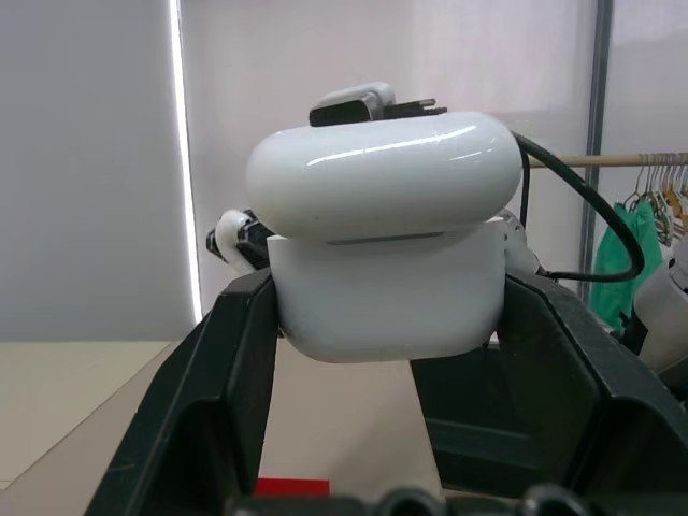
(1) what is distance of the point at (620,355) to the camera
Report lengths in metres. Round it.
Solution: Seen from the camera, the point at (620,355) lies at a depth of 0.06 metres.
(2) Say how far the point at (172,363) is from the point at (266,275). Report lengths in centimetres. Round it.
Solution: Going straight from the point at (172,363) to the point at (266,275) covers 3 centimetres.
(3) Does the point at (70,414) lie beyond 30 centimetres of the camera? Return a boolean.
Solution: true
